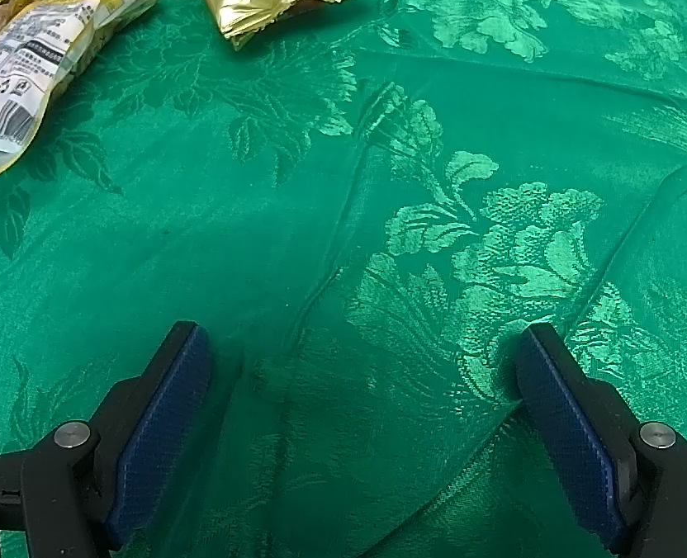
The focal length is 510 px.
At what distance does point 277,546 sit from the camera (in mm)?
101

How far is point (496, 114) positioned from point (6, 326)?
0.566ft

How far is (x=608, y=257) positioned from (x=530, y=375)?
0.051 m

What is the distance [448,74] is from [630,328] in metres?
0.110

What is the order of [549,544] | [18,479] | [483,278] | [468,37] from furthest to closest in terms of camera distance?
[468,37] → [483,278] → [549,544] → [18,479]

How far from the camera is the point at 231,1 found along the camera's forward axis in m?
0.167

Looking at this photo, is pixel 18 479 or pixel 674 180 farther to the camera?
pixel 674 180

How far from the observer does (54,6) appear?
17.1 cm

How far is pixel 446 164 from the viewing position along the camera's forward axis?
0.152m

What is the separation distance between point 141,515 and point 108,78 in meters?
0.173

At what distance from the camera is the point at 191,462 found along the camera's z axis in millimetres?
111

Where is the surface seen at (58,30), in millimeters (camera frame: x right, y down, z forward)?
(-116, -94, 163)

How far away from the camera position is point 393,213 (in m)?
0.143

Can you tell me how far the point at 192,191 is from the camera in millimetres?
150

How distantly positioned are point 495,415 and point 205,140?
0.400 feet

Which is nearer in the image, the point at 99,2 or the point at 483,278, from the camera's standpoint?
the point at 483,278

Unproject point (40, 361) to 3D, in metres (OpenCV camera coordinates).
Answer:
(-0.083, 0.026, 0.123)

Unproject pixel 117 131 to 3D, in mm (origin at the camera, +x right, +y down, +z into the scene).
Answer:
(-82, -50, 165)

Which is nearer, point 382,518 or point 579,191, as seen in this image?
point 382,518

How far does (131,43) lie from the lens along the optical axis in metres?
0.193

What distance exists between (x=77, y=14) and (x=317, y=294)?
153 mm

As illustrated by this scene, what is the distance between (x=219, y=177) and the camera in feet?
0.499

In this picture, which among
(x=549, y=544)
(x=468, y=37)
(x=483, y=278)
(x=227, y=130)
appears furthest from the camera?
(x=468, y=37)
